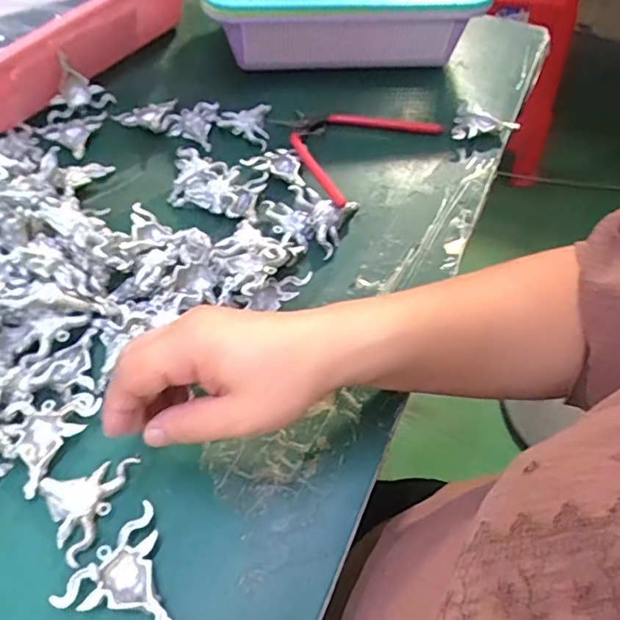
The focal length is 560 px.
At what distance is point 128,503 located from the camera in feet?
1.042

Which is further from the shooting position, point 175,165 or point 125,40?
point 125,40

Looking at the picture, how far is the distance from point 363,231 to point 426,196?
0.067 metres

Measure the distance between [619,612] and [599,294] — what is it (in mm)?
185

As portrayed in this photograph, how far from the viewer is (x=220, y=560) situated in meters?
0.301

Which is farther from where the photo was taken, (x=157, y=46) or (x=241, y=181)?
(x=157, y=46)

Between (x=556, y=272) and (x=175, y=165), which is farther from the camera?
(x=175, y=165)

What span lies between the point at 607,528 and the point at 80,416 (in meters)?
0.282

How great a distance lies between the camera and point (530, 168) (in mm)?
1585

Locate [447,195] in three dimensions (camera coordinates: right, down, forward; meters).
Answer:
(0.115, -0.095, 0.462)

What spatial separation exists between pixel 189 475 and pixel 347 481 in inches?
3.71

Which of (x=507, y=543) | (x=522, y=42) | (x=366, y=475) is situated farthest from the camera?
(x=522, y=42)

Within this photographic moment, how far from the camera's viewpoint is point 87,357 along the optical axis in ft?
1.186

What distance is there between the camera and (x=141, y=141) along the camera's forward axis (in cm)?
49.4

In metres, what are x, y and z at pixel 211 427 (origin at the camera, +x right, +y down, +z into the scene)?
(-0.047, 0.057, 0.268)

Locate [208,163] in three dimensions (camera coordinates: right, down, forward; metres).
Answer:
(-0.085, -0.123, 0.468)

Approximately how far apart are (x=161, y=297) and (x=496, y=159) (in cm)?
31.5

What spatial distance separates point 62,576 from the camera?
296mm

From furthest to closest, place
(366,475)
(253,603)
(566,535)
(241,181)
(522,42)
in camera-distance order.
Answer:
(522,42), (241,181), (366,475), (253,603), (566,535)

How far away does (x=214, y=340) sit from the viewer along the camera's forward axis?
0.258m

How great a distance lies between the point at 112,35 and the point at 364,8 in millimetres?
238

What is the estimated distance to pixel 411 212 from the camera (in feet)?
1.485

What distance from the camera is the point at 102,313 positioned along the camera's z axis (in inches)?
14.33
